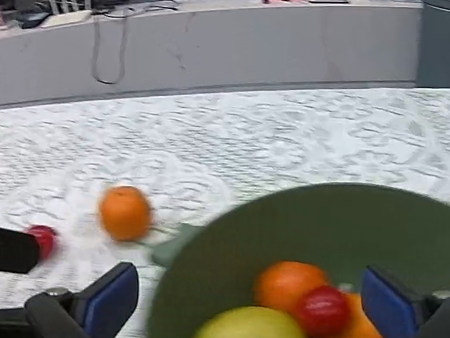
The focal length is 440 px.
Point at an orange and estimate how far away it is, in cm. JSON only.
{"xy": [122, 209], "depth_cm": 34.2}
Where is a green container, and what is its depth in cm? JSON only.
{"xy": [337, 227], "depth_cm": 27.5}
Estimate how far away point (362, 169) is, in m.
0.429
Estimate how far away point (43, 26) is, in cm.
156.4
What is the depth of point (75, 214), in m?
0.390
